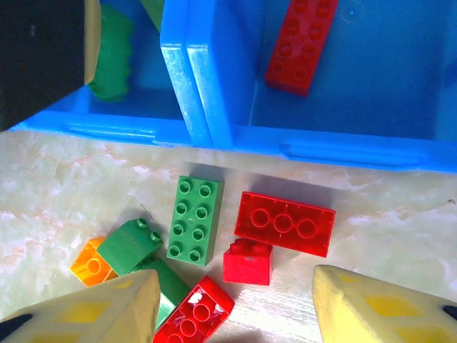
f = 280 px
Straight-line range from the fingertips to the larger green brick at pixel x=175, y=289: 5.4 inches.
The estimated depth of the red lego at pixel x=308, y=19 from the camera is 7.5 inches.
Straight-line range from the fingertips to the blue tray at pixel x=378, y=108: 6.5 inches.
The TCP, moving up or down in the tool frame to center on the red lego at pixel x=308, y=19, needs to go 3.5 inches up.
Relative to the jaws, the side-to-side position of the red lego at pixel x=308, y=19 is 2.1 inches to the right.
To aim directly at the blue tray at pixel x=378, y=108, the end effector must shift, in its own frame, up.
